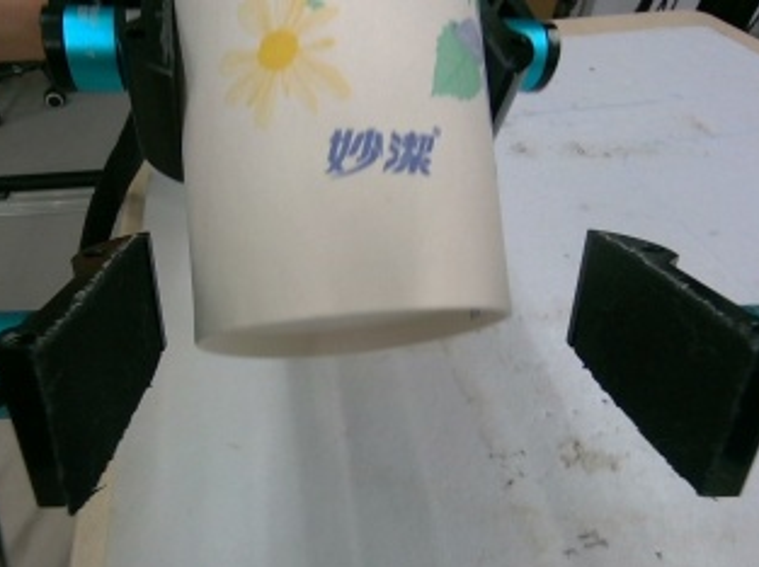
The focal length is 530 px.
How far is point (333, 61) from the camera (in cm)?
8.9
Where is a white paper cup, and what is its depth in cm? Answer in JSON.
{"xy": [347, 236], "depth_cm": 8.5}
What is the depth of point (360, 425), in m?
0.209
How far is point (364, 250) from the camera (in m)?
0.085
